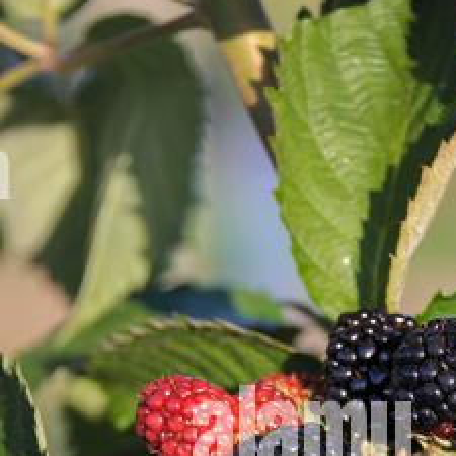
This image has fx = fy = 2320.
What's the minimum gripper opening that fits around the thorny stem near (124, 43) in metres? Number only.

0.004

how far away is the green leaf near (134, 165) from the camera in this shot
Measure in metres. Number only.

0.489

Do you think the red berry on stem near (187, 422) or the thorny stem near (124, 43) is closer to the camera?

red berry on stem

